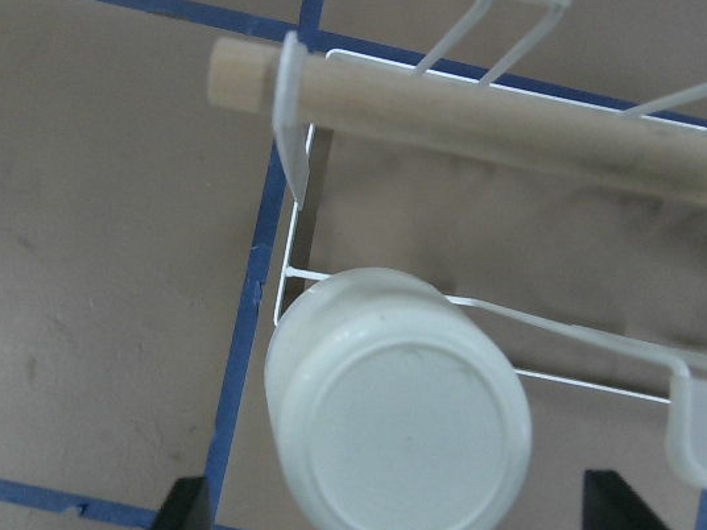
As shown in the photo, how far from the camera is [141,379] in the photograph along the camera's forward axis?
285mm

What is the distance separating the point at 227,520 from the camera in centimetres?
28.7

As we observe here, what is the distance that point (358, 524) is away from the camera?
0.131m

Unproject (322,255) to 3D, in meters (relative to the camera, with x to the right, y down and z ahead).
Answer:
(-0.015, -0.005, 0.288)

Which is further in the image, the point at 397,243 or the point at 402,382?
the point at 397,243

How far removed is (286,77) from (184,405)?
21.1 cm

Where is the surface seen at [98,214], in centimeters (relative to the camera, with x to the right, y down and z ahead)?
(-11.9, -2.4, 28.6)

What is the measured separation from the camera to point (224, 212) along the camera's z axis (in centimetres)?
28.8

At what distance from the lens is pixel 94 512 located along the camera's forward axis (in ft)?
0.931

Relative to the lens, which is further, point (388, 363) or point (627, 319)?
point (627, 319)

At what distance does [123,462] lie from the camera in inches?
11.20

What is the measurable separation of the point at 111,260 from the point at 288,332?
0.144 metres

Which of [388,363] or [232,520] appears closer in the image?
[388,363]

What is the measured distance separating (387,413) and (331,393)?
0.042 ft

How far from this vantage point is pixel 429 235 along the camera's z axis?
0.291m

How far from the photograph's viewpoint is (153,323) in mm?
286

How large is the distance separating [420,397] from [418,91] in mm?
64

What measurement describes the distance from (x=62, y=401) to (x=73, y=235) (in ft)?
0.254

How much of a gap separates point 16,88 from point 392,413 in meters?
0.252

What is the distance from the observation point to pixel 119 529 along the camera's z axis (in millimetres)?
284

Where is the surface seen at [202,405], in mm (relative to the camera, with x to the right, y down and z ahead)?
(-71, 66, 287)
